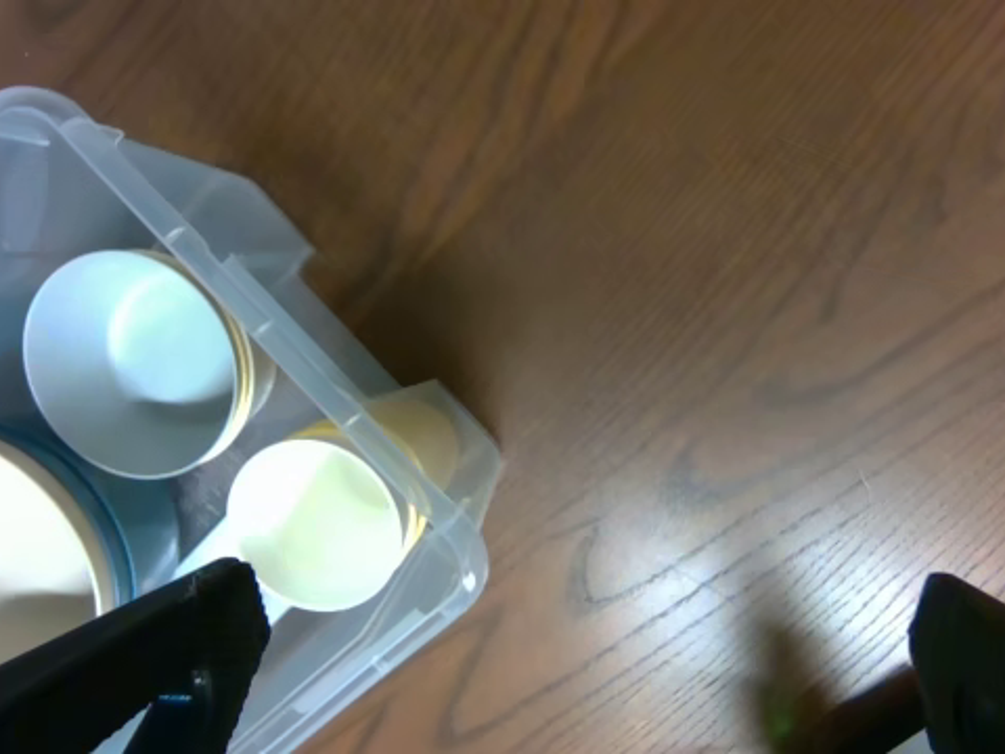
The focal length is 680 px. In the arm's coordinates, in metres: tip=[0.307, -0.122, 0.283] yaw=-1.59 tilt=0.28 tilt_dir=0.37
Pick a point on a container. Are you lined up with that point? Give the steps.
Container: at (47, 189)
Where the gripper would land: (638, 347)
Gap right in the image ≈ -0.269 m
Gap up in the image ≈ 0.081 m
Image right, in the arm's axes = (cos(yaw), sin(yaw)) = (cos(-1.59), sin(-1.59)) = (-0.019, -1.000)
Image up, in the arm's axes = (-sin(yaw), cos(yaw)) = (1.000, -0.019)
Move = gap right × image right + gap up × image up = -0.269 × (-0.019, -1.000) + 0.081 × (1.000, -0.019) = (0.086, 0.267) m
New position = tip + move = (0.307, -0.122) + (0.086, 0.267) = (0.393, 0.145) m
Length of the move = √(0.086² + 0.267²) = 0.281 m
Lined up (within 0.02 m)? 0.281 ≥ 0.02, so no
